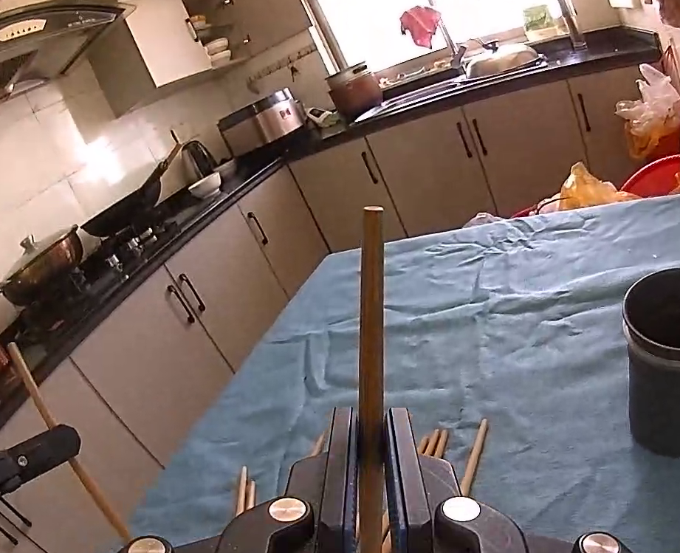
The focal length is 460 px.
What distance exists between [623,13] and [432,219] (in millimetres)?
1160

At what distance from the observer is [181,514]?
0.367m

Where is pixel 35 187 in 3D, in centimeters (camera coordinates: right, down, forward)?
(-110.4, -33.8, 135.7)

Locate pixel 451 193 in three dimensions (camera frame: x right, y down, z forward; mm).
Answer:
(398, -303, 1581)

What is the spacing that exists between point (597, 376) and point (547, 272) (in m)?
0.177

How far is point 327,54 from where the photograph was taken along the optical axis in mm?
2035

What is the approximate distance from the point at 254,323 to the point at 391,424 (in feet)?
4.621

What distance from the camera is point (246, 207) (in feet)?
5.015

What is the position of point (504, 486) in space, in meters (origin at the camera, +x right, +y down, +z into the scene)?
(0.112, 0.143, 0.273)

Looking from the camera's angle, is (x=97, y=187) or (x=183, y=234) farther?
(x=97, y=187)

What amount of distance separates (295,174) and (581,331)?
1.543 metres

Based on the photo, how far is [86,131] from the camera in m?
1.570

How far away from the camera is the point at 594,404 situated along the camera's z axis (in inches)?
11.65

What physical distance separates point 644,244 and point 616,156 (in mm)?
1058

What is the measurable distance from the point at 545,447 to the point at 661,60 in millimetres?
1350

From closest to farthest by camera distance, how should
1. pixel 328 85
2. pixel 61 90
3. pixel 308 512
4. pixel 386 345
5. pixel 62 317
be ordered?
pixel 308 512 < pixel 386 345 < pixel 62 317 < pixel 61 90 < pixel 328 85

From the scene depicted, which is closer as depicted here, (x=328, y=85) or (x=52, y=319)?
(x=52, y=319)

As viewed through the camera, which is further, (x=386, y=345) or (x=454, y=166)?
(x=454, y=166)

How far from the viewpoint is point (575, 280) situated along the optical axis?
1.404 feet

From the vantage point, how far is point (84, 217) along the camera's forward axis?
1538mm

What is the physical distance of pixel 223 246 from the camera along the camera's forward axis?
1.411 metres

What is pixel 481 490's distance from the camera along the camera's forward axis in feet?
0.917

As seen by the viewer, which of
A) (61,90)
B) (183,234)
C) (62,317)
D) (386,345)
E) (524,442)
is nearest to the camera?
(524,442)
